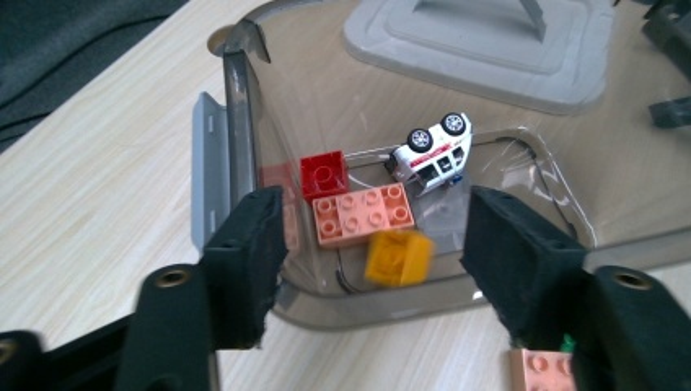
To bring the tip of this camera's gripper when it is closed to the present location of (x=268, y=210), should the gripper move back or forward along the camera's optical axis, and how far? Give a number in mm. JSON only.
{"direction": "back", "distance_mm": 25}

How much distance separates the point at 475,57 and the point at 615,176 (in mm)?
152

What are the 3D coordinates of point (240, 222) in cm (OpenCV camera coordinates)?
(-2.4, 0.6, 8.2)

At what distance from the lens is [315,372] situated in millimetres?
219

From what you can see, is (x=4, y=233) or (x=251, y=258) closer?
(x=251, y=258)

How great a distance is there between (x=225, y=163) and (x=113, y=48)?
1478 mm

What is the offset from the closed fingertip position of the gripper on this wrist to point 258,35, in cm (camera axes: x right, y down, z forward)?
(-5.3, -8.8, 6.4)

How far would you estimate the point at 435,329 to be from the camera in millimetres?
227

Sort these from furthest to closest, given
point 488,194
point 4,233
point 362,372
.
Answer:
1. point 4,233
2. point 362,372
3. point 488,194

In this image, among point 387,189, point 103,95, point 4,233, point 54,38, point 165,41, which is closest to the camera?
point 387,189

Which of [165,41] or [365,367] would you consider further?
[165,41]

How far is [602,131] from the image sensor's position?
292 mm

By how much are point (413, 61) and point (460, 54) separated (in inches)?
1.75

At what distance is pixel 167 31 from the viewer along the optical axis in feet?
1.217

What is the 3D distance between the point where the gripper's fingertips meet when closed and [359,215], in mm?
124

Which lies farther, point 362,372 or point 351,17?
point 351,17

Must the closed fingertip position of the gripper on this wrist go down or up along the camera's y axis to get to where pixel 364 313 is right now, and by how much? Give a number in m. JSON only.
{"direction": "down", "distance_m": 0.029}

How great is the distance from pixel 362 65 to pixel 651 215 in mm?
261

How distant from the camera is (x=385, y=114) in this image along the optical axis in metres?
0.308

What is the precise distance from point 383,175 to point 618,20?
0.302 m

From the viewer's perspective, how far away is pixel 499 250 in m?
0.084

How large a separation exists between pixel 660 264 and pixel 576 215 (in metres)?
0.159

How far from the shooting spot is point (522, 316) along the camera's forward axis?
0.243ft

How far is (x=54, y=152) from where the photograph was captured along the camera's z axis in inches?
12.00

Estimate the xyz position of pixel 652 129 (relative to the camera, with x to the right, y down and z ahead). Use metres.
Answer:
(0.255, -0.055, 0.291)

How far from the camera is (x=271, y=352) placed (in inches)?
8.84

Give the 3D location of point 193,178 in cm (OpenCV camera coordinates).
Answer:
(-6.7, -0.8, 15.7)
